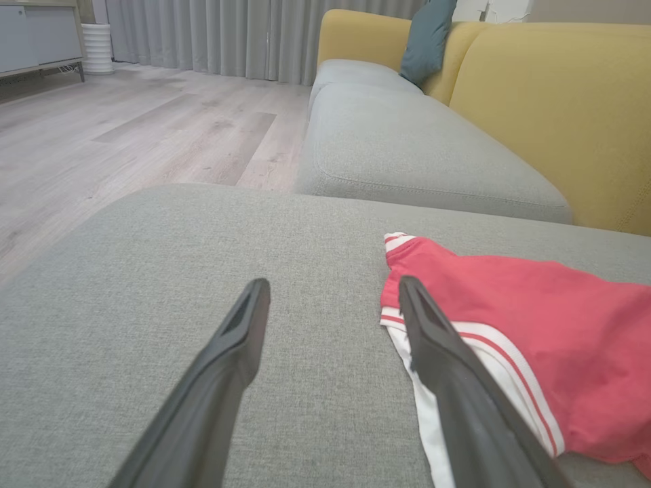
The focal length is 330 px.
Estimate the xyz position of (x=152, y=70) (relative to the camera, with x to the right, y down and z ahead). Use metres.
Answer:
(-1.642, -1.659, 3.200)

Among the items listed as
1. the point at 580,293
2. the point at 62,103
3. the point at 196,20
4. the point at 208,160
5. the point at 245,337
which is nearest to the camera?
the point at 245,337

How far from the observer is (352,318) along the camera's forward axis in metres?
0.252

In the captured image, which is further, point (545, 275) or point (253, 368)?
point (545, 275)

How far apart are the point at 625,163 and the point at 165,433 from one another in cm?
82.4

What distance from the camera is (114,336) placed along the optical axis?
0.223 m

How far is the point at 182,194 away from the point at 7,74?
2.323 m

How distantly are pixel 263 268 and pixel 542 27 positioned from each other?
119.9 centimetres

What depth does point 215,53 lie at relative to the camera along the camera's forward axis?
132.74 inches

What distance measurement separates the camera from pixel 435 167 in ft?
2.168

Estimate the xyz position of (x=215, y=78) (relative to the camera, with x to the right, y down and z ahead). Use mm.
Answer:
(-1034, -1553, 3172)

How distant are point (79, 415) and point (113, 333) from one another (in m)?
0.060

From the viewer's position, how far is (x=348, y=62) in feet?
7.391

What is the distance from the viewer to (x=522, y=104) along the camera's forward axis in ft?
3.109

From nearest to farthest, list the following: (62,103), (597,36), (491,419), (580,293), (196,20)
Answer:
(491,419), (580,293), (597,36), (62,103), (196,20)

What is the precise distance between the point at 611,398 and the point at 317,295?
0.202 m

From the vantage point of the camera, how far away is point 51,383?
0.192 metres

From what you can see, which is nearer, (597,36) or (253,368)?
(253,368)

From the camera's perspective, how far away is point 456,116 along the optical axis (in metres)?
1.163

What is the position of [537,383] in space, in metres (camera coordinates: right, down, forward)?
(0.118, 0.078, 0.176)

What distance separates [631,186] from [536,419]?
658 mm

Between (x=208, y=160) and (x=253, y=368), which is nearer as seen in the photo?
(x=253, y=368)

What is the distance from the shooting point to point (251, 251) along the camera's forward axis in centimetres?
31.5
